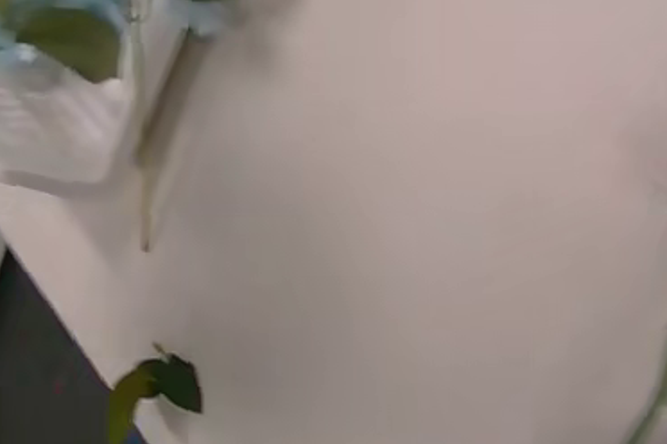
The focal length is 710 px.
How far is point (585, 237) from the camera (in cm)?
35.9
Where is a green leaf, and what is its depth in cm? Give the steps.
Position in the image: (88, 45)
Opposite edges: (32, 15), (117, 61)
Apparent span = √((117 − 32)² + (61 − 15)²) = 97 px
True span ≈ 8.4 cm
Distance = focal length × true span / apparent span = 710 × 8.4 / 97 = 61.5 cm
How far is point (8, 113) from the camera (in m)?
0.645
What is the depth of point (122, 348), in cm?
63.5
